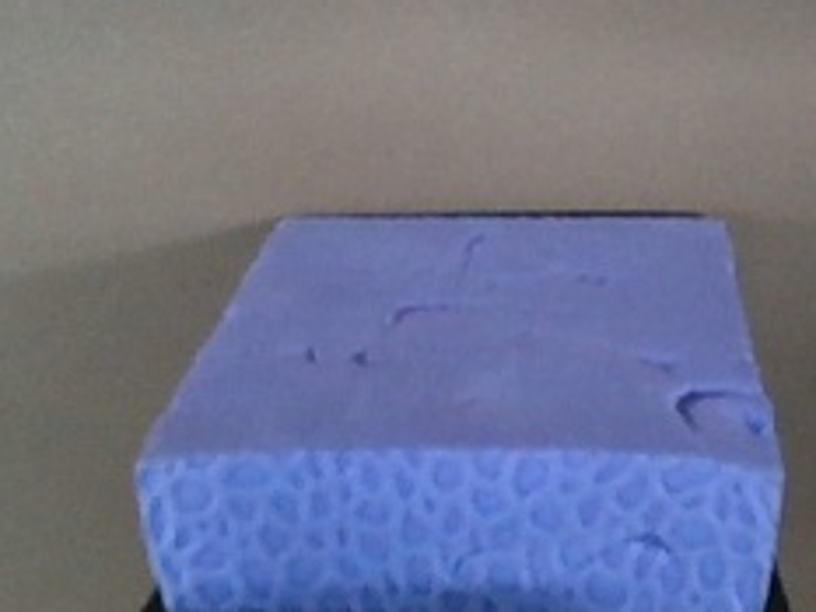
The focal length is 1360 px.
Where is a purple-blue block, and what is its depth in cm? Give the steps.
Location: (464, 459)
Edges: (162, 587), (765, 587)
Size in pixels = 765 - 162 = 603 px
True size ≈ 5.7 cm
Distance = focal length * true size / size in pixels = 1360 * 5.7 / 603 = 12.9 cm
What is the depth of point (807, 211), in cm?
17.9
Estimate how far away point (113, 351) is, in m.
0.18
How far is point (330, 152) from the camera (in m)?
0.17
